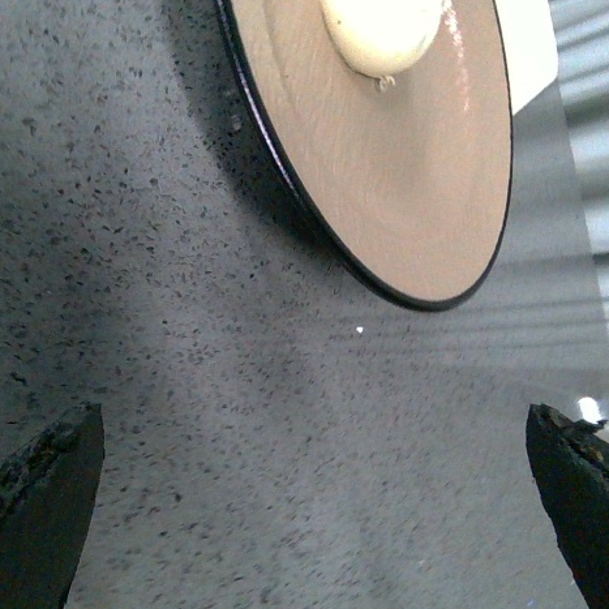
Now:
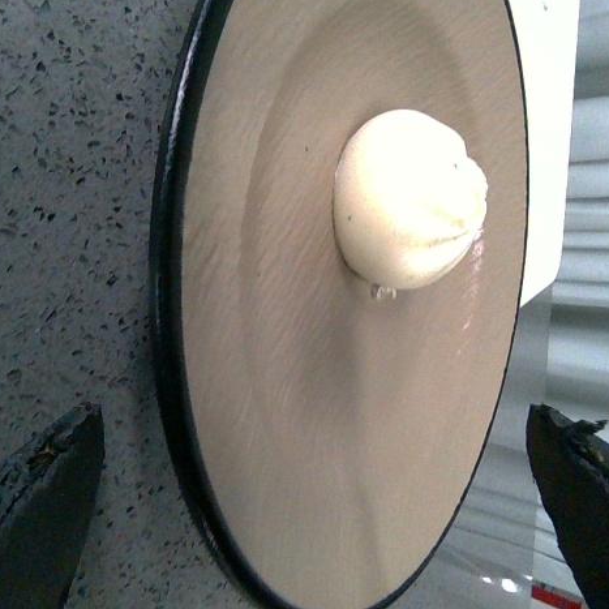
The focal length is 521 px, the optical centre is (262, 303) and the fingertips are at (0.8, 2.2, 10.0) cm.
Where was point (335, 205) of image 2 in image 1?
[325, 15]
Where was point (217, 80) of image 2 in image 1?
out of view
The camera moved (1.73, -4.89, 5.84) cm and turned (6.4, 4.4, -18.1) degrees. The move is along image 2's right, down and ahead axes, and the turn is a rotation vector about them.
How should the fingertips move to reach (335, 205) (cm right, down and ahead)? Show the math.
In image 1: (325, 15)
Lens distortion: small
With the camera's turn undone = (325, 15) rotated by (-6.4, -4.4, 18.1) degrees = (355, 114)
Shift in y = 114 − 205 = -91 px
Pixels from centre = 114 − 303 = -189 px
Depth = (focal length × move down − pixels from centre × move ahead) ÷ shift = (521 × (-4.89) − (-189) × 5.84) ÷ (-91) = (-2547.69 − (-1103.76)) ÷ (-91) = -1443.93 ÷ (-91) = 15.9 cm
Right of the camera = (x − centre x) × depth ÷ focal length = (335 − 262) × 15.9 ÷ 521 = 2.2 cm
Down from the camera = (y − centre y) × depth ÷ focal length = (205 − 303) × 15.9 ÷ 521 = -3.0 cm
From the fingertips = (right, down, depth) − fingertips = (2.2, -3.0, 15.9) − (0.8, 2.2, 10.0) = (1.4, -5.2, 5.9) cm
Would closing now pinch that exact spot? no
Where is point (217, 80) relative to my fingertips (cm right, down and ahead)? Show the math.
In image 1: out of view, so can't triangulate
Depth by eye ≈ 8.9 cm
Right of the camera = (x − centre x) × depth ÷ focal length = (217 − 262) × 8.9 ÷ 521 = -0.8 cm
Down from the camera = (y − centre y) × depth ÷ focal length = (80 − 303) × 8.9 ÷ 521 = -3.8 cm
From the fingertips = (right, down, depth) − fingertips = (-0.8, -3.8, 8.9) − (0.8, 2.2, 10.0) = (-1.6, -6.0, -1.1) cm
Would closing now pinch that exact spot? no
